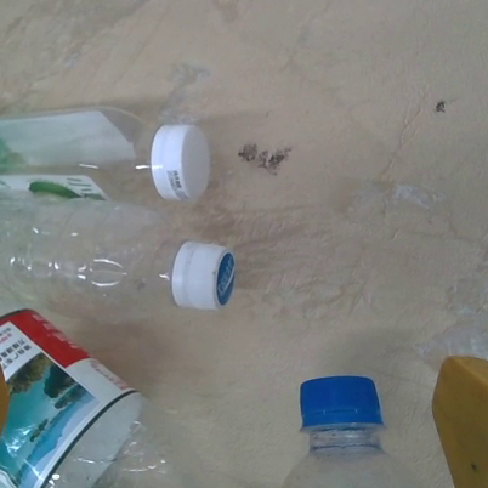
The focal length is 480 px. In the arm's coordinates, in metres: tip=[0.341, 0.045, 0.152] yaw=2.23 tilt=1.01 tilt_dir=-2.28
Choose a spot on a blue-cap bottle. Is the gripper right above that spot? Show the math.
Blue-cap bottle: pixel (340, 440)
Spot straight below the gripper: (304, 421)
Gap right in the picture ≈ 0.012 m
Gap up in the picture ≈ -0.006 m
Picture right, in the arm's axes = (cos(yaw), sin(yaw)) = (cos(2.23), sin(2.23)) = (-0.612, 0.790)
Picture up, in the arm's axes = (-sin(yaw), cos(yaw)) = (-0.790, -0.612)
Move = gap right * picture right + gap up * picture up = 0.012 * (-0.612, 0.790) + (-0.006) * (-0.790, -0.612) = (-0.003, 0.013) m
Goal = tip + move = (0.341, 0.045) + (-0.003, 0.013) = (0.338, 0.058) m
Distance to move = sqrt((-0.003)^2 + 0.013^2) = 0.013 m
Lined up (within 0.02 m)? 0.013 < 0.02, so yes
